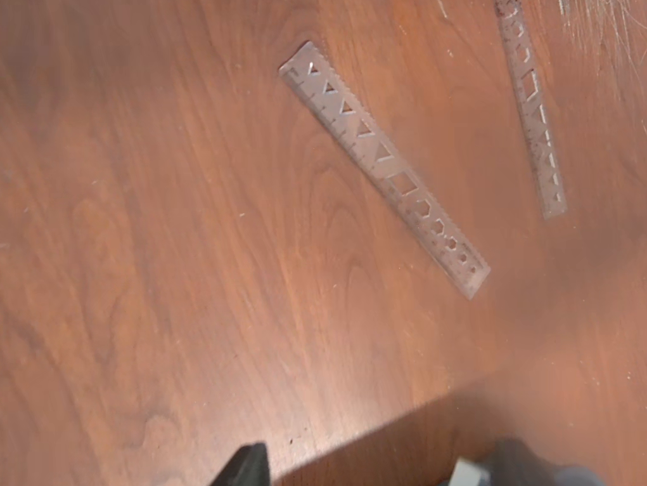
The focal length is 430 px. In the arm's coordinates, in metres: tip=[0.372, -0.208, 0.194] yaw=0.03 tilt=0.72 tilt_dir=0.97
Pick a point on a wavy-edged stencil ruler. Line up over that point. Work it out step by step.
Wavy-edged stencil ruler: at (307, 72)
Where the gripper would land: (247, 325)
Gap right in the picture ≈ 0.033 m
Gap up in the picture ≈ 0.150 m
Picture right, in the arm's axes = (cos(yaw), sin(yaw)) = (cos(0.03), sin(0.03)) = (1.000, 0.030)
Picture up, in the arm's axes = (-sin(yaw), cos(yaw)) = (-0.030, 1.000)
Move = gap right × picture right + gap up × picture up = 0.033 × (1.000, 0.030) + 0.150 × (-0.030, 1.000) = (0.029, 0.151) m
New position = tip + move = (0.372, -0.208) + (0.029, 0.151) = (0.401, -0.057) m
Length of the move = √(0.029² + 0.151²) = 0.154 m
Lined up before the move (within 0.02 m)? 0.154 ≥ 0.02, so no
